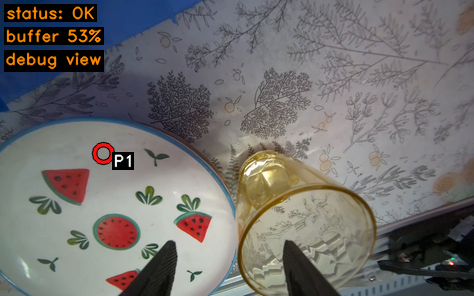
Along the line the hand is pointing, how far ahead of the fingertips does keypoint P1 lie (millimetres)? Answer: Close to 55 mm.
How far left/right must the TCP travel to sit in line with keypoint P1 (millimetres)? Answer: Just about 97 mm to the left.
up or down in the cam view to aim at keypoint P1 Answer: Up, toward keypoint P1.
